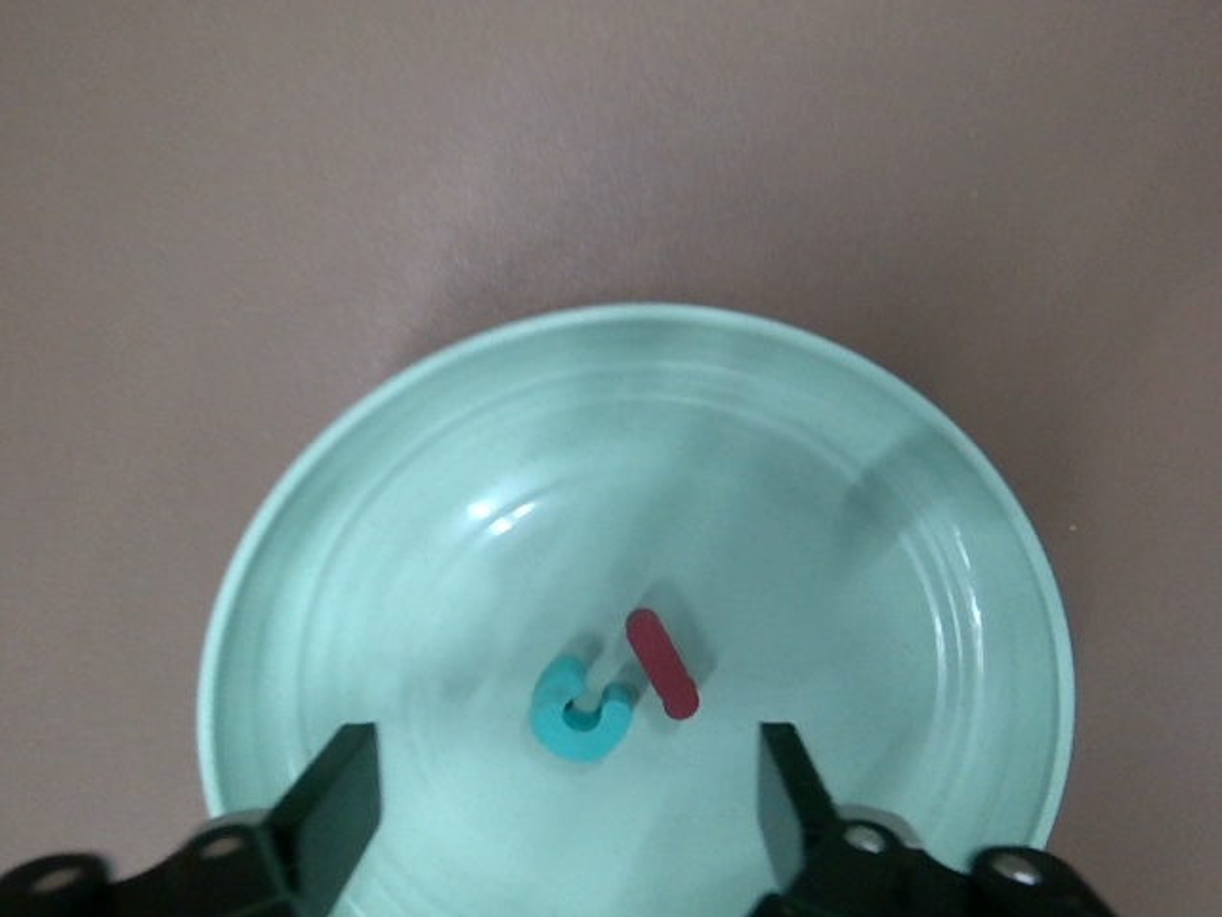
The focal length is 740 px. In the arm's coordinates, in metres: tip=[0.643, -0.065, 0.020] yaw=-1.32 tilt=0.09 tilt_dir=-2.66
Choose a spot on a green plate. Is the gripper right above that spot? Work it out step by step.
Green plate: pixel (382, 516)
Going straight down, the gripper lands at: (572, 714)
Gap right in the picture ~ -0.042 m
Gap up in the picture ~ 0.050 m
Picture right, in the arm's axes = (cos(yaw), sin(yaw)) = (cos(-1.32), sin(-1.32)) = (0.248, -0.969)
Picture up, in the arm's axes = (-sin(yaw), cos(yaw)) = (0.969, 0.248)
Move = gap right * picture right + gap up * picture up = -0.042 * (0.248, -0.969) + 0.050 * (0.969, 0.248) = (0.038, 0.053) m
Target = tip + move = (0.643, -0.065) + (0.038, 0.053) = (0.681, -0.012) m
Distance to move = sqrt(0.038**2 + 0.053**2) = 0.065 m
Lined up (within 0.02 m)? 0.065 >= 0.02, so no
